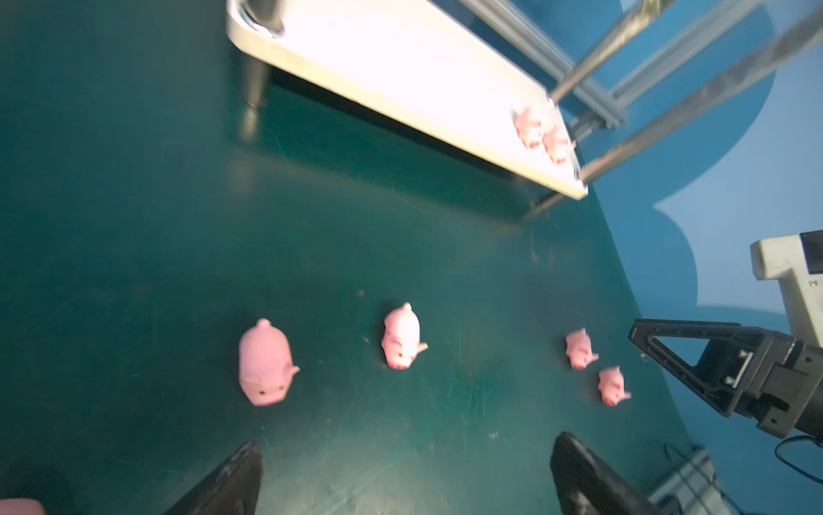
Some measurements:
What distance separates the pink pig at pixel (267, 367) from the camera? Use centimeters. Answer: 17.7 centimeters
